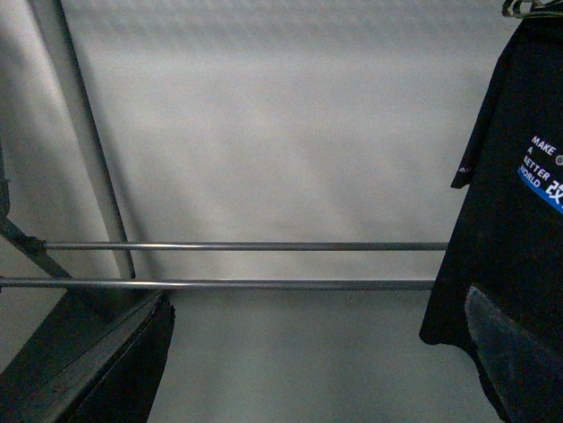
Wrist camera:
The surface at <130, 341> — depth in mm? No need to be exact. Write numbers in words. seventy-seven millimetres
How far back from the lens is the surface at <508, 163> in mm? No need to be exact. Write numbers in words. six hundred eighty-two millimetres
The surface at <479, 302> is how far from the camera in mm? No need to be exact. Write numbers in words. ninety-two millimetres
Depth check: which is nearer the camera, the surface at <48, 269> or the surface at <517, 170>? the surface at <517, 170>
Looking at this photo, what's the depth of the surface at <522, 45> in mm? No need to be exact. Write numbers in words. six hundred eighteen millimetres
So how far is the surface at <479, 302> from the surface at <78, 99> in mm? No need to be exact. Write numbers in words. one thousand three hundred ninety-three millimetres
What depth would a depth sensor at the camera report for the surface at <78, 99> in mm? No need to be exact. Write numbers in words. one thousand two hundred one millimetres
